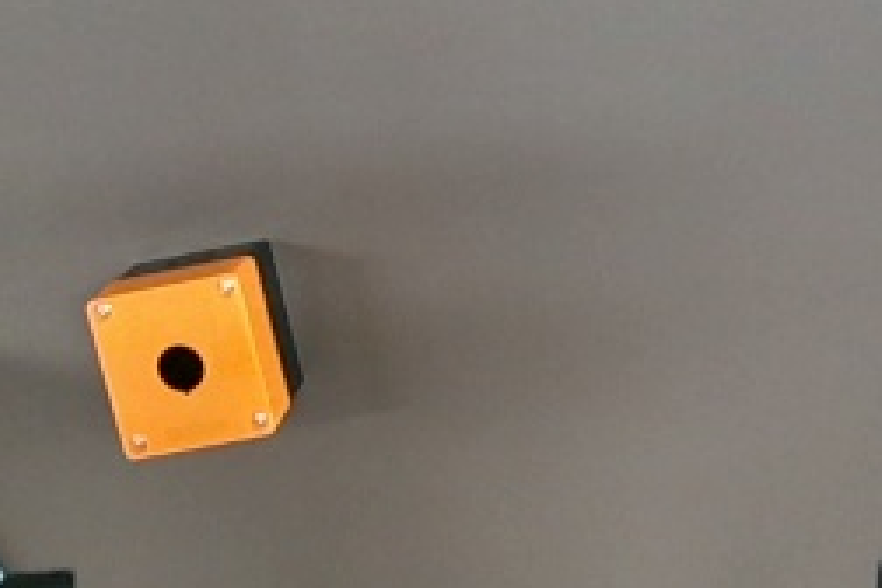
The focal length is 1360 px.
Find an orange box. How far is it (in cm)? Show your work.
Location: (190, 334)
Edges: (103, 373), (287, 331)
Span in pixels = √((287 - 103)² + (373 - 331)²) = 189 px
True span ≈ 8.4 cm
Depth = focal length · true span / span in pixels = 1360 · 8.4 / 189 = 60.4 cm
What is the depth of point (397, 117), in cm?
65.5
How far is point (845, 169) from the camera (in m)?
0.653
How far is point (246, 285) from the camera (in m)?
0.612
